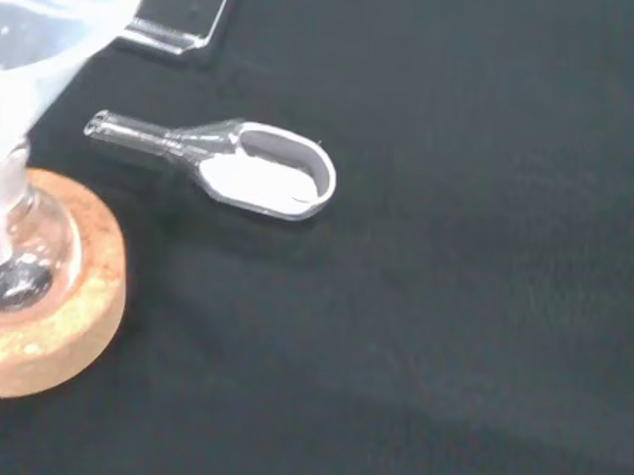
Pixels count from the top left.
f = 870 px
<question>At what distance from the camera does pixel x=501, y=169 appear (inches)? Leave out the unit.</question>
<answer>16.1</answer>
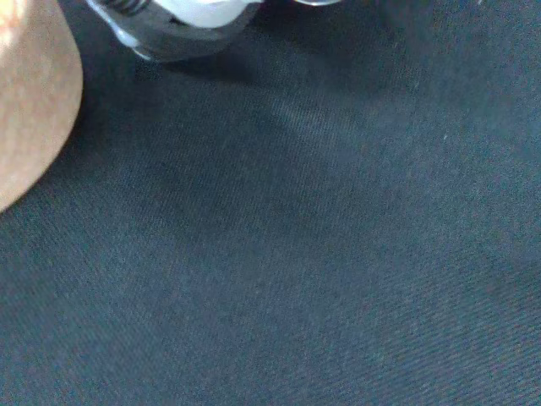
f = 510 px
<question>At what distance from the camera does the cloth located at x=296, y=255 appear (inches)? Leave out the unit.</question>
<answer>4.2</answer>
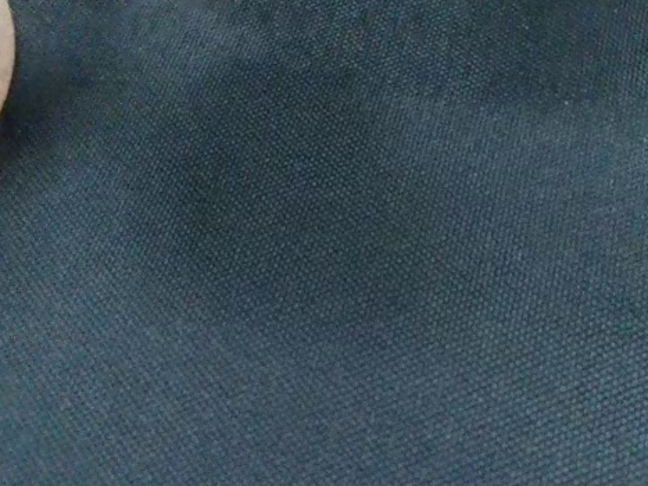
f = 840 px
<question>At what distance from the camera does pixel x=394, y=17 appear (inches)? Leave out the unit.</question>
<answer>5.4</answer>
